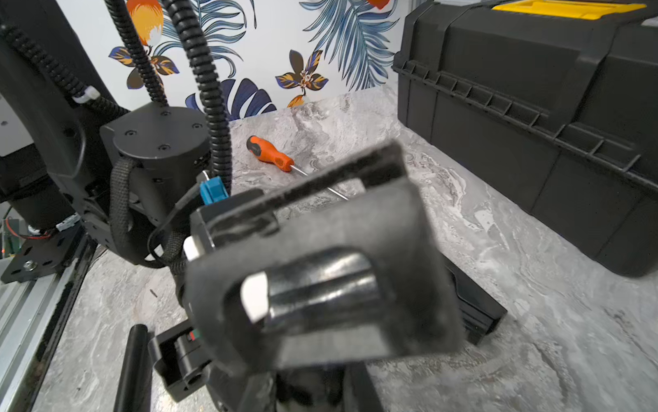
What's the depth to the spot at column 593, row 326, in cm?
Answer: about 25.3 cm
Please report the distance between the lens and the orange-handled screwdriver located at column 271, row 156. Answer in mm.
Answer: about 466 mm
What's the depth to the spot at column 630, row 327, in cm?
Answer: about 25.1 cm
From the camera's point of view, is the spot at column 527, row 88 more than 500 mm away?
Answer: nope
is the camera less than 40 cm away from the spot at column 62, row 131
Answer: yep
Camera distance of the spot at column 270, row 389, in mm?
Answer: about 64 mm
